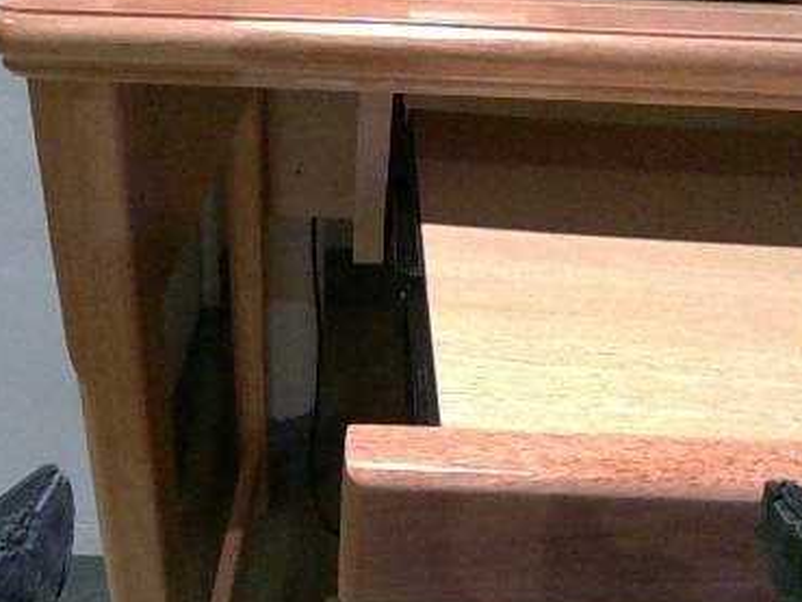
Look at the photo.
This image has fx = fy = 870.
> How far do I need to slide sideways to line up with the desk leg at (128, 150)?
Left 9.5cm
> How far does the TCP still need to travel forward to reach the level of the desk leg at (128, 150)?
26.9cm
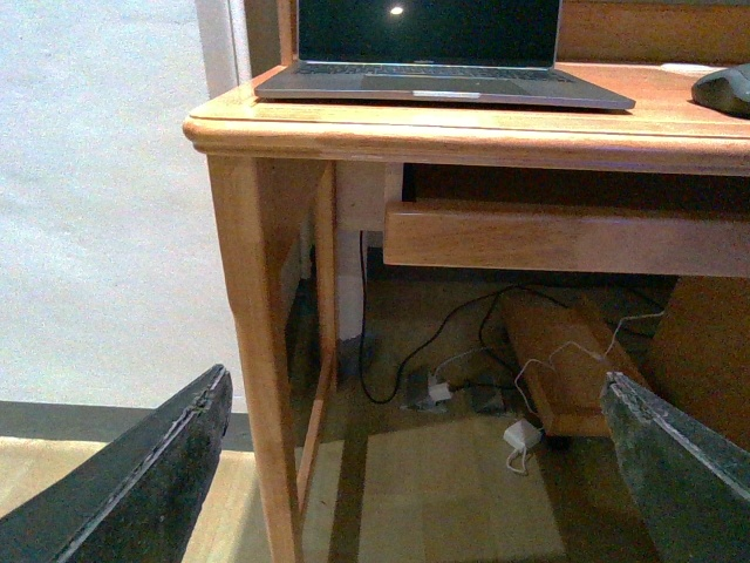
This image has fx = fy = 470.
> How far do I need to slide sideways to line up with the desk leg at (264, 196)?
Left 9.5cm
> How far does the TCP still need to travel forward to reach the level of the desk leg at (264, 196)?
27.7cm
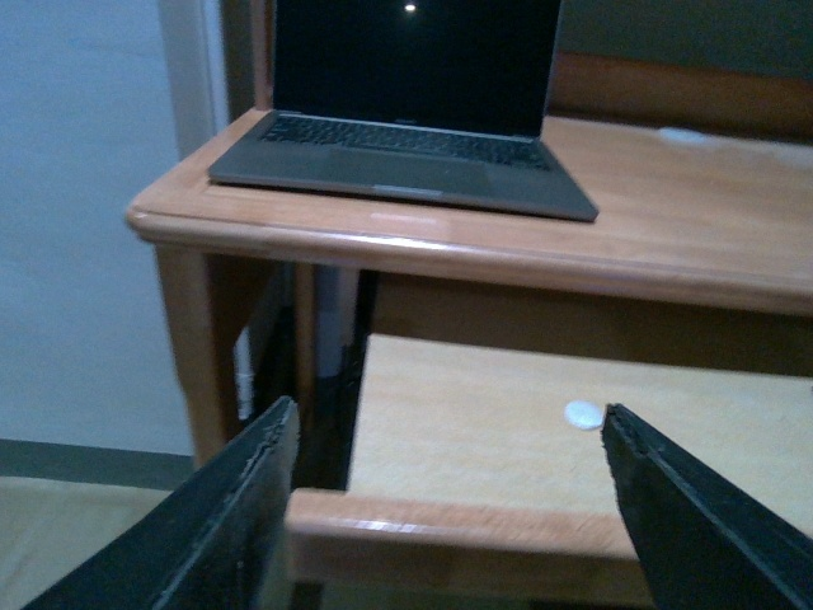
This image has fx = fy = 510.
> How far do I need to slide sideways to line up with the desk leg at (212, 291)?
Left 15.4cm
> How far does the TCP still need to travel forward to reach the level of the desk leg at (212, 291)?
26.0cm
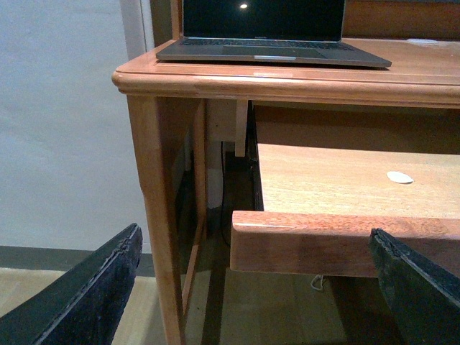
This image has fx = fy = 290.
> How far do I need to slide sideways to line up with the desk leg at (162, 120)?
Left 9.5cm
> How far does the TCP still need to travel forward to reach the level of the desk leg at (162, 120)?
27.5cm
